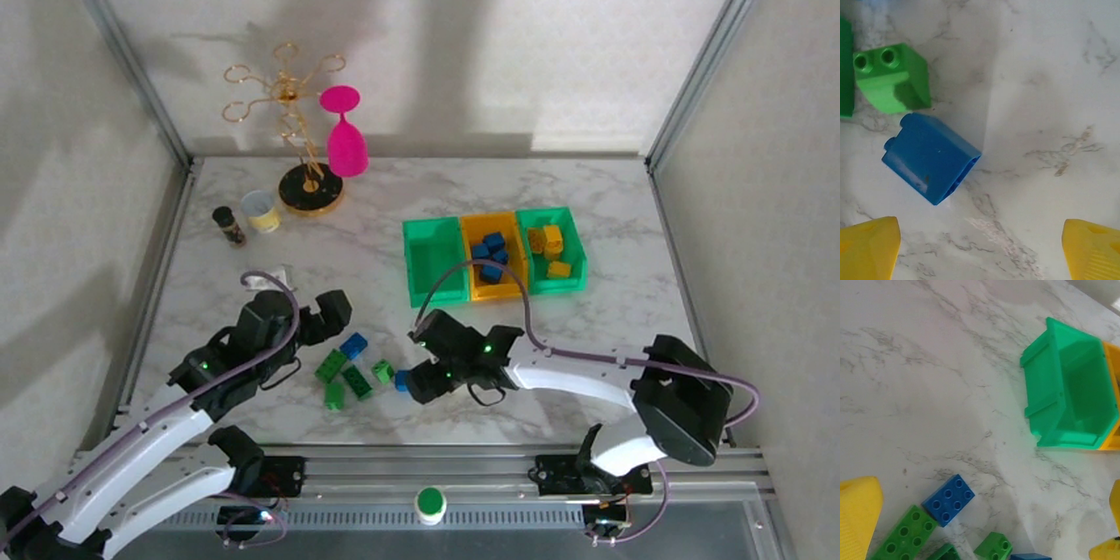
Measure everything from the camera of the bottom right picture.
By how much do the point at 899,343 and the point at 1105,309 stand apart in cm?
56.2

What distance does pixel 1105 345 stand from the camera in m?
0.369

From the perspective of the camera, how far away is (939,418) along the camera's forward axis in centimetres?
28.8

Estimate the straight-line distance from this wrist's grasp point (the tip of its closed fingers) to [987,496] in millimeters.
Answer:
201

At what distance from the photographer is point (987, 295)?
1.296 feet

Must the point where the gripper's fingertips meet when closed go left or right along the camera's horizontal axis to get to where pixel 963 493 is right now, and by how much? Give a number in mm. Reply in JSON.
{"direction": "left", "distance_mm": 25}

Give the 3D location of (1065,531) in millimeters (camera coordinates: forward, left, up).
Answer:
(318, -122, -159)

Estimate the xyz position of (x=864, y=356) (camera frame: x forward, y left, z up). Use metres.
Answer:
(0.271, 0.133, 0.073)

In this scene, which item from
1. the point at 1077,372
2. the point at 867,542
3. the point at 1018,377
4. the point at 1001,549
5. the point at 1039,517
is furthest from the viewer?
the point at 1077,372

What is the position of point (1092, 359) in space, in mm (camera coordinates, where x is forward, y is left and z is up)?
(372, -191, 102)

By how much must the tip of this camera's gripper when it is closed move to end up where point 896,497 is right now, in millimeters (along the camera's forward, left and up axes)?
(146, 93, -51)

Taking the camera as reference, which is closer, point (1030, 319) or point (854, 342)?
point (854, 342)

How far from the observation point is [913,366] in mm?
294

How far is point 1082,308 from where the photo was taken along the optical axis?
529 mm

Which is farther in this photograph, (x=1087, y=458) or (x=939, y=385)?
(x=1087, y=458)

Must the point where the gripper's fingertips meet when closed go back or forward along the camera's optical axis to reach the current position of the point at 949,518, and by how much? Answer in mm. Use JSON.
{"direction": "forward", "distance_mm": 139}

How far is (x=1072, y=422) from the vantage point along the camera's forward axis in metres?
0.389

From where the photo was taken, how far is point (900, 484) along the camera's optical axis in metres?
0.247

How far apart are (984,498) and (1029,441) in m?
0.110

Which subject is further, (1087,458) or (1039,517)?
(1087,458)

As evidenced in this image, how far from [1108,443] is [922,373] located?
30.1 centimetres

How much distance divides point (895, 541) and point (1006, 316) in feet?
1.216

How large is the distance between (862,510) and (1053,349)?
0.294m

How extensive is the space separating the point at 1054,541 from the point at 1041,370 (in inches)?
9.55

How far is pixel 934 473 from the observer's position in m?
0.265

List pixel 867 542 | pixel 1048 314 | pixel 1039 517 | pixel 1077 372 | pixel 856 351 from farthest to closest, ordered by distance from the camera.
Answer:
pixel 1048 314 > pixel 1077 372 > pixel 1039 517 > pixel 856 351 > pixel 867 542

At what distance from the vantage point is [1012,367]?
1.210 ft
